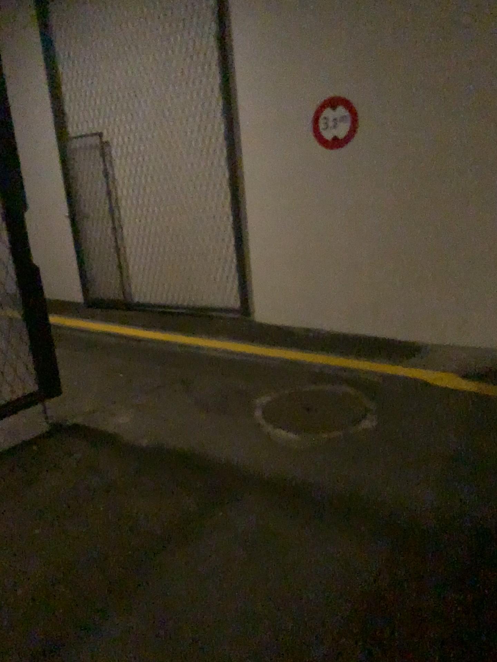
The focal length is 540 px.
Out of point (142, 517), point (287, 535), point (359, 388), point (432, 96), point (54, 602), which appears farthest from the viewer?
point (432, 96)

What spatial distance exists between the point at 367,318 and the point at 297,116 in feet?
5.88

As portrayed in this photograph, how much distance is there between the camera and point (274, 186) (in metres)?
4.82

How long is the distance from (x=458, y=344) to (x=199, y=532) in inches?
109

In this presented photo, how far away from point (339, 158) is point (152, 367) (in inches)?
89.4

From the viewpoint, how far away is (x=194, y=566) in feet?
6.91

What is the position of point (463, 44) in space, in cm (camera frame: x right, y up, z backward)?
(148, 192, -372)

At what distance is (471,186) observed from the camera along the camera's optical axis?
3922mm

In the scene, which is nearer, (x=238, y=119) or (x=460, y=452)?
(x=460, y=452)

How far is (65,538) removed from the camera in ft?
7.61

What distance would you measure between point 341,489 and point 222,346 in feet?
7.45

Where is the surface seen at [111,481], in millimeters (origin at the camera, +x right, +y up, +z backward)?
(-688, -796, -2746)

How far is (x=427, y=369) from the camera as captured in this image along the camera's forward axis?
3.86 metres

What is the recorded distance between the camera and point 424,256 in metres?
4.24

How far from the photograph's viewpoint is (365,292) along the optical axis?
15.1ft

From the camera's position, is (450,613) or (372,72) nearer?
(450,613)

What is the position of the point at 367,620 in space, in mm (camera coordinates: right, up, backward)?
(400, -989, -1806)

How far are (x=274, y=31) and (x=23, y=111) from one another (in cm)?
230

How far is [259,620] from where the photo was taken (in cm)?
184

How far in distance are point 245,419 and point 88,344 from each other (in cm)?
223

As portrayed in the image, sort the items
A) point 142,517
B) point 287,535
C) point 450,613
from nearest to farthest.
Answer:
point 450,613
point 287,535
point 142,517

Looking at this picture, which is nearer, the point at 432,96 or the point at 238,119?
the point at 432,96

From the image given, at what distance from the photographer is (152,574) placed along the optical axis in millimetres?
2080
